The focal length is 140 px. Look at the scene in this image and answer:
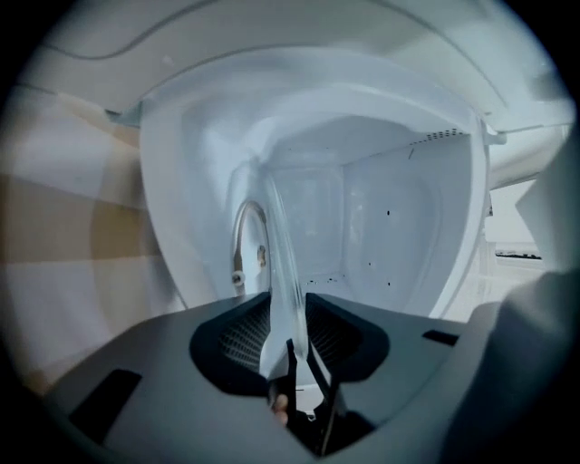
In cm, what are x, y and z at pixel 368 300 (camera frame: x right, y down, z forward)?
(15.7, 14.2, 23.2)

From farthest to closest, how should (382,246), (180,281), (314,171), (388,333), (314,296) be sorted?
(314,171) → (382,246) → (314,296) → (180,281) → (388,333)

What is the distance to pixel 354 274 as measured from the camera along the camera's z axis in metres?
0.29

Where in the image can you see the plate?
(276, 263)

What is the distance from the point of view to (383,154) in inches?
5.79

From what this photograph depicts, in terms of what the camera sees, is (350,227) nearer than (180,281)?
No

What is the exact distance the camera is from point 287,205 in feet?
1.03

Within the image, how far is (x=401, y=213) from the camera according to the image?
0.487 feet

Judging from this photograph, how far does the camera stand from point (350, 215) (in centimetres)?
28.8

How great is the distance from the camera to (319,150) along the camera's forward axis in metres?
0.21

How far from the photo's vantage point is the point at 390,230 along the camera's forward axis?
0.589 feet

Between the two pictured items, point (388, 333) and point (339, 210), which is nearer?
point (388, 333)

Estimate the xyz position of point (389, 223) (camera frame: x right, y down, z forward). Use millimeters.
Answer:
(151, -9, 180)

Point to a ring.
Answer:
(249,240)

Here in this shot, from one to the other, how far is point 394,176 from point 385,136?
6.4 centimetres

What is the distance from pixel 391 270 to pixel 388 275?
0.047 feet

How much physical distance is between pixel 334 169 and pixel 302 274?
10.73 inches

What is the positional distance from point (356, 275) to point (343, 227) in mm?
118

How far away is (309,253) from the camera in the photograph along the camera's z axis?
0.34m
